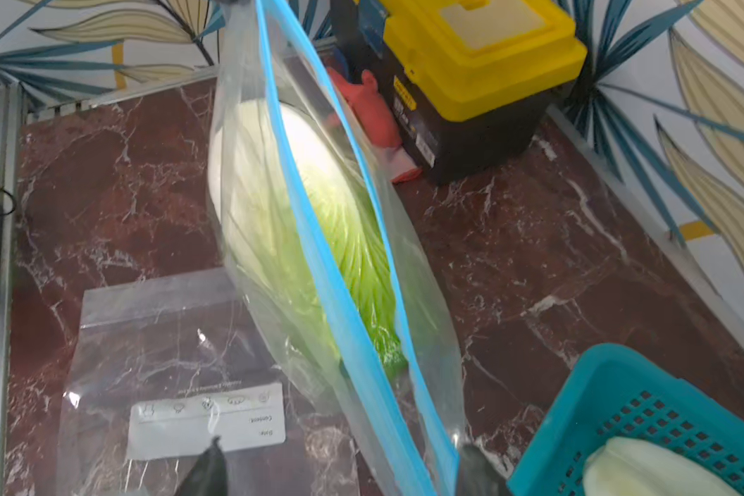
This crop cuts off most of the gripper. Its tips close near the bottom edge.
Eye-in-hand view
How far is the perforated teal basket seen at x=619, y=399 beyond where the jaws currently end, along the gripper axis?
0.222 m
State the lateral offset of the perforated teal basket with respect to the gripper tips.
Right 0.232 m
